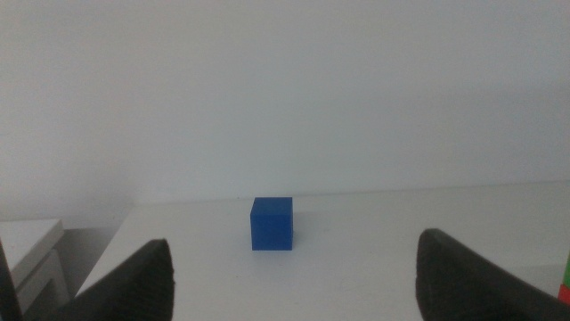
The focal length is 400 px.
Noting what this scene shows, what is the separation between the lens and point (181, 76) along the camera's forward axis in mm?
601

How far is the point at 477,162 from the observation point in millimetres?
665

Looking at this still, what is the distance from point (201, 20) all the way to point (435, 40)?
1.120 feet

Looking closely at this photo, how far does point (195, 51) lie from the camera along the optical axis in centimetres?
59.0

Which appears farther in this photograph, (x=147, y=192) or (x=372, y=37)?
(x=147, y=192)

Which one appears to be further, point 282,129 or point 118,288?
point 282,129

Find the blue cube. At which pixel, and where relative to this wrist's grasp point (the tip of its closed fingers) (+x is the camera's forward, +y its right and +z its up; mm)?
[272, 223], offset (381, -20, -47)

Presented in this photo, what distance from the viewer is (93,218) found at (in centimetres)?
67.3

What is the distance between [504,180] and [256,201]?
0.43m

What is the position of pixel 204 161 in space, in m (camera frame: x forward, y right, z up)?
(0.648, -0.129, -0.002)

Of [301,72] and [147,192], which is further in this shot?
[147,192]

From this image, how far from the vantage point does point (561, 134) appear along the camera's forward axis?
653mm

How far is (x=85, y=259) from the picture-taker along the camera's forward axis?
697mm

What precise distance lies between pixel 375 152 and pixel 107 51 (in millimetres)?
433

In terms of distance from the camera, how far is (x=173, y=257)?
0.52 meters

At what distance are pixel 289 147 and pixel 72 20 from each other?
1.181 ft

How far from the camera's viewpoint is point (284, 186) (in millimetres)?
667

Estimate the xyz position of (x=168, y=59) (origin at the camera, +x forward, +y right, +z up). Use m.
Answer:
(0.592, -0.169, 0.148)
